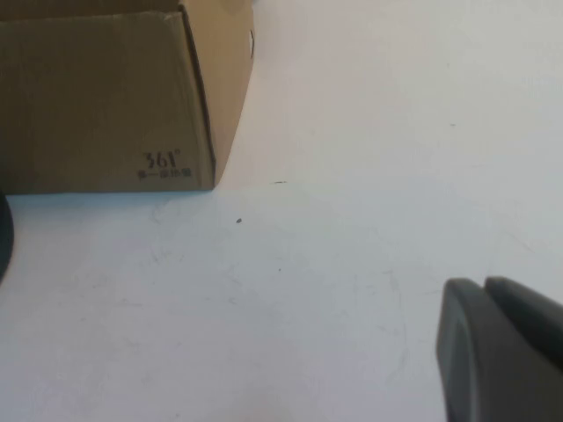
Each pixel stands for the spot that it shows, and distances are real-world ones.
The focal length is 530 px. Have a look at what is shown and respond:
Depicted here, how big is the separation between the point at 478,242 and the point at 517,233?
0.024 m

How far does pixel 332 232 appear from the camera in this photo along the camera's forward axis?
312 mm

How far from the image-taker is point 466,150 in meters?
0.364

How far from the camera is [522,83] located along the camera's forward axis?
1.398ft

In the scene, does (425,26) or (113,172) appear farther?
(425,26)

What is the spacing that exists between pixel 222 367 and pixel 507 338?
183 millimetres

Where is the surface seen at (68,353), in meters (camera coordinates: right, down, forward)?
(-0.101, 0.067, 0.261)

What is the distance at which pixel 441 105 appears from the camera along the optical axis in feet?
1.346

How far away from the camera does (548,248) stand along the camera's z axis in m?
0.291

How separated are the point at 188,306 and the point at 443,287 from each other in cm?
13.2

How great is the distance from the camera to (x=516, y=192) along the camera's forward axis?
329mm

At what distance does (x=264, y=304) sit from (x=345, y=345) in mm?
48

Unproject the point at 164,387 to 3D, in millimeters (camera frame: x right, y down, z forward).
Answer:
(-50, 78, 243)

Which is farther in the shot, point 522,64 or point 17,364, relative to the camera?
point 522,64

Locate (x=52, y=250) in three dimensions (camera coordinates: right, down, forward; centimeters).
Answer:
(-13.3, 2.0, 32.0)

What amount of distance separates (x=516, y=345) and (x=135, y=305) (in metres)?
0.230

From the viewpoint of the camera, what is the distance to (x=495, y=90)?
1.383ft

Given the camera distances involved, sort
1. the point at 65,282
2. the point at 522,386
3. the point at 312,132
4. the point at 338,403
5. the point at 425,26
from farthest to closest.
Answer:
the point at 425,26, the point at 312,132, the point at 65,282, the point at 338,403, the point at 522,386

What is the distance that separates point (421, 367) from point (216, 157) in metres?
0.168

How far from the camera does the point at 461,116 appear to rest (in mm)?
396

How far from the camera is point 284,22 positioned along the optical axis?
55.2 centimetres

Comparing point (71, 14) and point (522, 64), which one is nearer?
point (71, 14)

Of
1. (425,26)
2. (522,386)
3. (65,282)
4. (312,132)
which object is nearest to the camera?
(522,386)
